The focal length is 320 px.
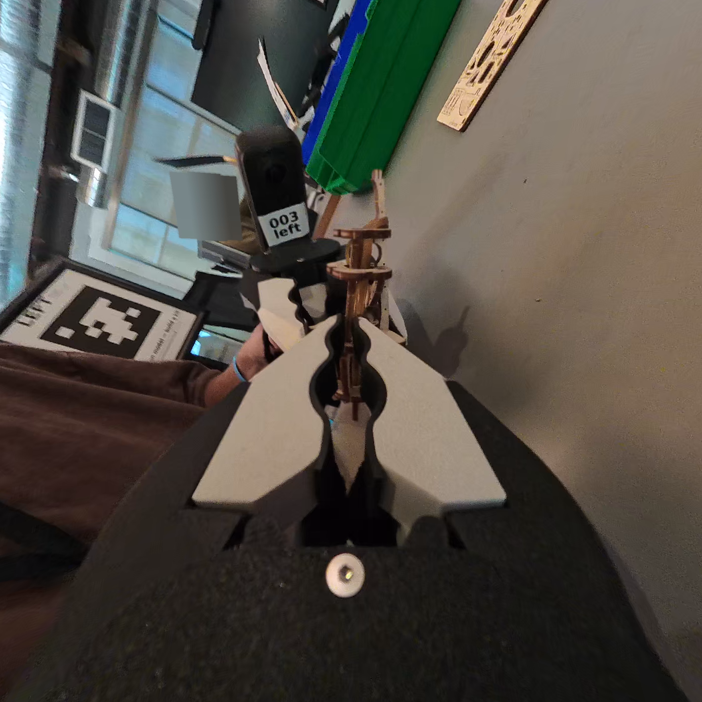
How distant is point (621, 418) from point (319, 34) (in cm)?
411.5

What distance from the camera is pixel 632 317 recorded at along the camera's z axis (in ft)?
0.386

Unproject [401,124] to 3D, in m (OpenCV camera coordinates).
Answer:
(0.076, -0.338, 0.482)

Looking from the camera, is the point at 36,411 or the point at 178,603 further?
the point at 36,411

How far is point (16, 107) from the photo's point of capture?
8.001 feet

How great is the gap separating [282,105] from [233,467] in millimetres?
2643

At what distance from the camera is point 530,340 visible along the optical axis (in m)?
0.155

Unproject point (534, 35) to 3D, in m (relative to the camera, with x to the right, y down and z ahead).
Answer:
(0.139, -0.239, 0.245)

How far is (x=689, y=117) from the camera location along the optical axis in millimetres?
124

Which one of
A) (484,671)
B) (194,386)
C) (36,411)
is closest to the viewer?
(484,671)

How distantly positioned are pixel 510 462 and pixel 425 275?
221 millimetres

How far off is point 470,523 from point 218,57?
13.961ft

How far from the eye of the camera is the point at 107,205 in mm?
4022

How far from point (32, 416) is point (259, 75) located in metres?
3.948

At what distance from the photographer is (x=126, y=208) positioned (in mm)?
4583

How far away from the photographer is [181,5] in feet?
12.078

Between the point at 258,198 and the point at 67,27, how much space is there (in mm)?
4933

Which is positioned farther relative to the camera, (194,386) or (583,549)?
(194,386)

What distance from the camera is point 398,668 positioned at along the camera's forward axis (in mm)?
41

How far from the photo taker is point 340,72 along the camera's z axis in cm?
68.2

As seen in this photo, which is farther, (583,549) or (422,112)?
(422,112)

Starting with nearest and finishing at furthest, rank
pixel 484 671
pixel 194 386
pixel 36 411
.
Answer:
pixel 484 671 → pixel 36 411 → pixel 194 386

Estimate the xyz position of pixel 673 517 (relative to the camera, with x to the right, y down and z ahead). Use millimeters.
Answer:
(91, 47, 91)
